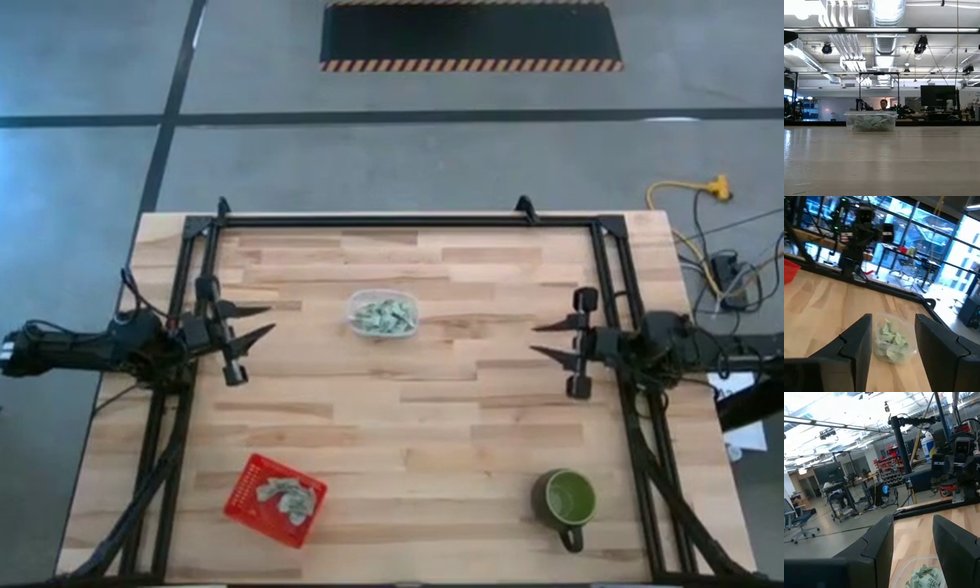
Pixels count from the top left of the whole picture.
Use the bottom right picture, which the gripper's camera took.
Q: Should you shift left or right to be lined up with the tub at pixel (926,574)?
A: Right.
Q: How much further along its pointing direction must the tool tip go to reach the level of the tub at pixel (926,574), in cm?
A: 18.4 centimeters.
